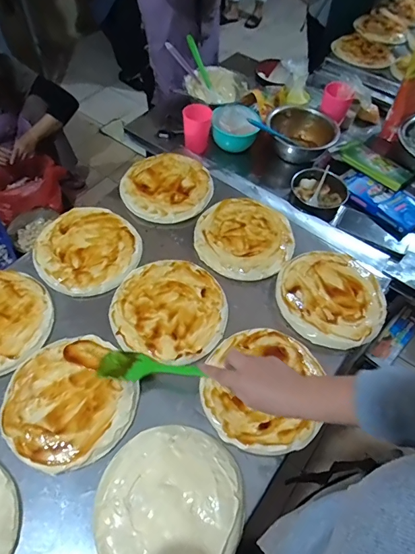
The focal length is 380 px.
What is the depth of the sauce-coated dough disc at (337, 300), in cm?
71.8
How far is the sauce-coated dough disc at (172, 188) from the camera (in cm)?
84.9
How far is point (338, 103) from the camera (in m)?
1.046
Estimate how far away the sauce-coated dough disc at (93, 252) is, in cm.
74.5
